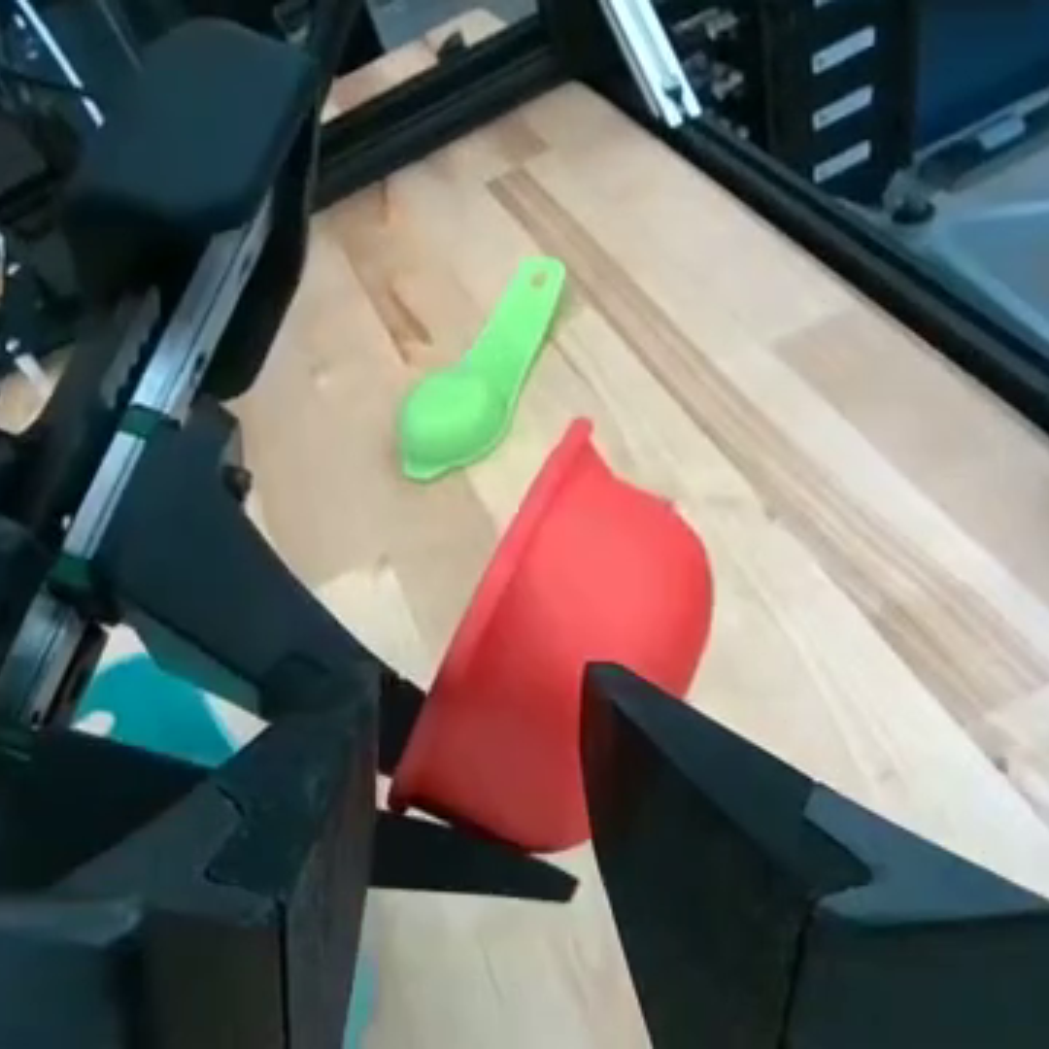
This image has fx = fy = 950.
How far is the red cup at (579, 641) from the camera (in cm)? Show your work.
Real size ≈ 5.4 cm
Edge pixels: (486, 828), (652, 497)
Size in pixels = √((652 − 486)² + (828 − 497)²) = 370 px
Depth = focal length × real size ÷ size in pixels = 950 × 5.4 ÷ 370 = 13.9 cm
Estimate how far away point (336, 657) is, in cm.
13.2
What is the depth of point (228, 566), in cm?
12.5
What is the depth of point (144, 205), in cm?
12.4
